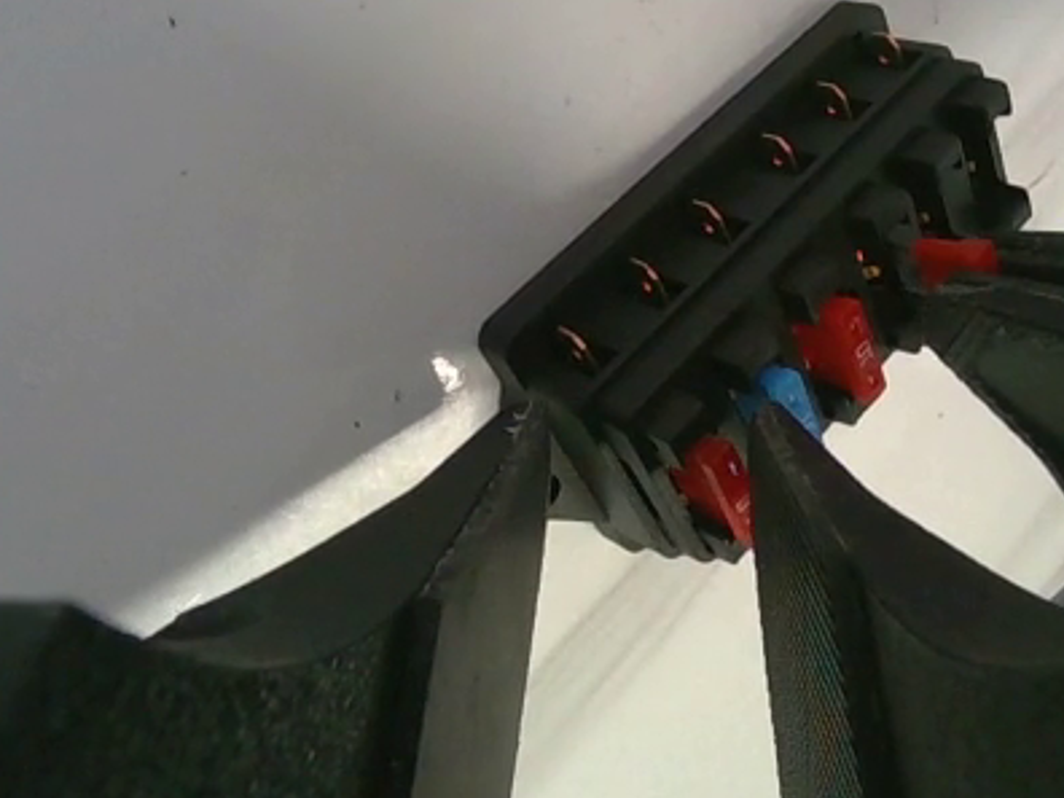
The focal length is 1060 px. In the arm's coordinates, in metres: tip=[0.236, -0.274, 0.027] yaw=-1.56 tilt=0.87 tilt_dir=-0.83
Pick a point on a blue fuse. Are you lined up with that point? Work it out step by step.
Blue fuse: pixel (783, 388)
Going straight down, the gripper lands at: (603, 413)
Gap right in the image: about 0.019 m
Gap up in the image: about 0.004 m
Image right, in the arm's axes = (cos(yaw), sin(yaw)) = (cos(-1.56), sin(-1.56)) = (0.011, -1.000)
Image up, in the arm's axes = (-sin(yaw), cos(yaw)) = (1.000, 0.011)
Move = gap right * image right + gap up * image up = 0.019 * (0.011, -1.000) + 0.004 * (1.000, 0.011) = (0.004, -0.019) m
Target = tip + move = (0.236, -0.274) + (0.004, -0.019) = (0.240, -0.293) m
Length of the move = sqrt(0.004^2 + (-0.019)^2) = 0.019 m
Lined up (within 0.02 m)? 0.019 < 0.02, so yes
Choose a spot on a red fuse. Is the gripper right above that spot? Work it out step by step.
Red fuse: pixel (842, 350)
Going straight down, the gripper lands at: (603, 413)
Gap right in the image: about 0.032 m
Gap up in the image: about 0.006 m
Image right, in the arm's axes = (cos(yaw), sin(yaw)) = (cos(-1.56), sin(-1.56)) = (0.011, -1.000)
Image up, in the arm's axes = (-sin(yaw), cos(yaw)) = (1.000, 0.011)
Move = gap right * image right + gap up * image up = 0.032 * (0.011, -1.000) + 0.006 * (1.000, 0.011) = (0.006, -0.032) m
Target = tip + move = (0.236, -0.274) + (0.006, -0.032) = (0.242, -0.306) m
Length of the move = sqrt(0.006^2 + (-0.032)^2) = 0.033 m
Lined up (within 0.02 m)? 0.033 >= 0.02, so no
